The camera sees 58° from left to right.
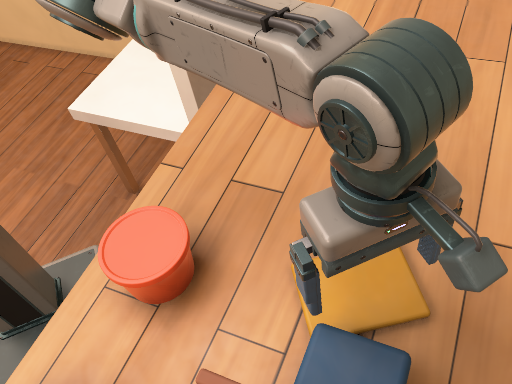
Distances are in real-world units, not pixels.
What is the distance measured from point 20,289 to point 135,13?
102.2 cm

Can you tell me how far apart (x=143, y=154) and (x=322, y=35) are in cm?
187.1

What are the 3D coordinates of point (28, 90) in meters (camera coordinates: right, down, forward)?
(-1.231, -0.549, 2.519)

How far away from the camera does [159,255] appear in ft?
1.674

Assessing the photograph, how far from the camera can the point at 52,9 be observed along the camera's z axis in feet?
1.471

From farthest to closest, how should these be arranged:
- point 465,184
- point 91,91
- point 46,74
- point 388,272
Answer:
1. point 46,74
2. point 91,91
3. point 465,184
4. point 388,272

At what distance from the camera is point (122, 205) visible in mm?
1895

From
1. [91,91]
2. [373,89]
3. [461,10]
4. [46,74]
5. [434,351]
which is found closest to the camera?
[373,89]

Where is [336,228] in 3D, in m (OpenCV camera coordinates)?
(0.056, 0.025, 0.322)

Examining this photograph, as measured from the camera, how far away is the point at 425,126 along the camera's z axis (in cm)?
23.9

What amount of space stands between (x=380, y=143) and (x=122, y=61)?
161.2cm

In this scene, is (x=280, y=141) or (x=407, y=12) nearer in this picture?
(x=280, y=141)

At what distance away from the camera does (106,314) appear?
21.70 inches

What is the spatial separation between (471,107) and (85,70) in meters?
2.326

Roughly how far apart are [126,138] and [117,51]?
0.663 m

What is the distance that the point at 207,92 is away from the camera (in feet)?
4.354

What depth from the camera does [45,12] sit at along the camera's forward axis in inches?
99.59

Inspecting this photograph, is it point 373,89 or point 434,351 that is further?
point 434,351

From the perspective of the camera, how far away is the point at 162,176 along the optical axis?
0.681 meters

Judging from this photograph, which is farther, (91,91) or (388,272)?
(91,91)

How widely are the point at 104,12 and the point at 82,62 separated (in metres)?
2.427

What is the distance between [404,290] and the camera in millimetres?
506

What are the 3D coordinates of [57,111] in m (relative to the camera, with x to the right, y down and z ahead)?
(-1.007, -0.408, 2.361)
